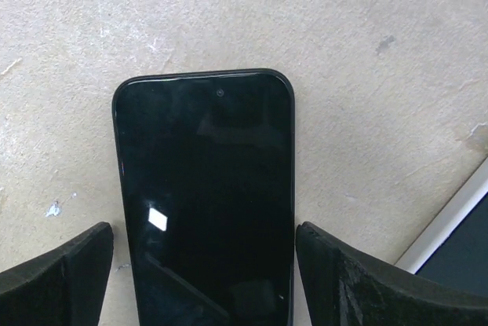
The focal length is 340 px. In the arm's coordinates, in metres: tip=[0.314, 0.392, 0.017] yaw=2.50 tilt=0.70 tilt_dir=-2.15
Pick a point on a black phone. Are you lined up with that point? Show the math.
Black phone: at (206, 181)
Spot straight below the gripper: (204, 228)
Offset right in the image ≈ 0.001 m
Offset up in the image ≈ 0.021 m
Image right, in the arm's axes = (cos(yaw), sin(yaw)) = (cos(2.50), sin(2.50)) = (-0.801, 0.598)
Image up, in the arm's axes = (-sin(yaw), cos(yaw)) = (-0.598, -0.801)
Move = offset right × image right + offset up × image up = 0.001 × (-0.801, 0.598) + 0.021 × (-0.598, -0.801) = (-0.013, -0.016) m
New position = tip + move = (0.314, 0.392) + (-0.013, -0.016) = (0.301, 0.376) m
Length of the move = √((-0.013)² + (-0.016)²) = 0.021 m
Lined up (within 0.02 m)? 0.021 ≥ 0.02, so no
